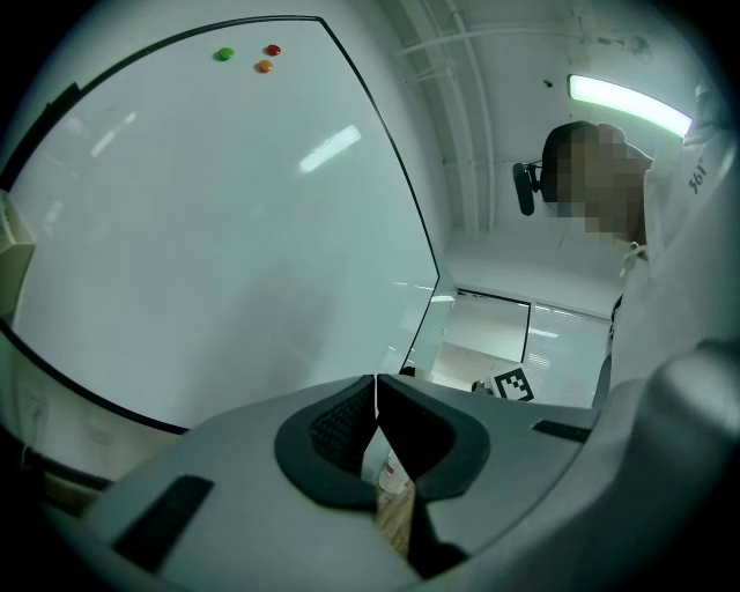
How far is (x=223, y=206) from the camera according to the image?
0.197m

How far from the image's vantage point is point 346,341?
462 mm

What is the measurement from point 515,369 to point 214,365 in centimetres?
47.5

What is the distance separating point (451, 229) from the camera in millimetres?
2604

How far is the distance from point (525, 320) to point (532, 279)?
1.916 ft

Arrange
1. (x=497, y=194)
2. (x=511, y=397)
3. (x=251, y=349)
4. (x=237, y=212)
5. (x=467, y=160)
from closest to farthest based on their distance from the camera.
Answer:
(x=511, y=397) < (x=237, y=212) < (x=251, y=349) < (x=467, y=160) < (x=497, y=194)

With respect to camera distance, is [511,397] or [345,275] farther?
[345,275]

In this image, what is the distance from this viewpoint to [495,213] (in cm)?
212.6

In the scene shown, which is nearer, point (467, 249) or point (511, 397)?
point (511, 397)

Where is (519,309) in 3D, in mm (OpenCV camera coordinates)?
(1771, 197, 1718)

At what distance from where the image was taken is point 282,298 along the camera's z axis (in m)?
0.303

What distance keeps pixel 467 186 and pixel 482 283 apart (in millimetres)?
1288

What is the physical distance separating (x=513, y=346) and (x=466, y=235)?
1734mm

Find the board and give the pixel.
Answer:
(195, 230)

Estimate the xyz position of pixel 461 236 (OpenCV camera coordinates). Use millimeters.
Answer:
(1414, -885, 2487)

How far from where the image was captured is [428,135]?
1.418 m

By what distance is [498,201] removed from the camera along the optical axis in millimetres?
1947

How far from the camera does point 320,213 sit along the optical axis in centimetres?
33.2
